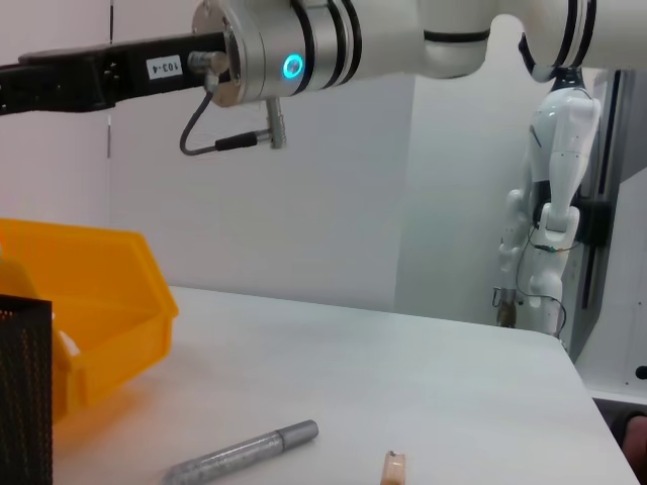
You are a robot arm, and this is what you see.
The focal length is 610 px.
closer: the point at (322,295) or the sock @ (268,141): can't see any sock
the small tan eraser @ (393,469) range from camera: 34.9cm
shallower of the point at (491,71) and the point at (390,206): the point at (390,206)
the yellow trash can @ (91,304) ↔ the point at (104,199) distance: 38.4cm
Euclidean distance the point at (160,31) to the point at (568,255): 137.7cm
